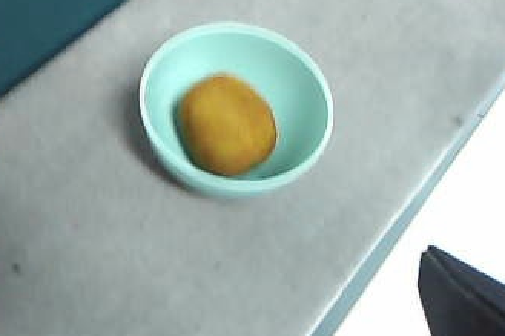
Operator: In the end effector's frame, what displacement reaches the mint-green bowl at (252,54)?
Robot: 59 millimeters to the right, then 64 millimeters down, then 350 millimeters forward
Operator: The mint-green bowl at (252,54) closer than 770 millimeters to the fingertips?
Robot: yes
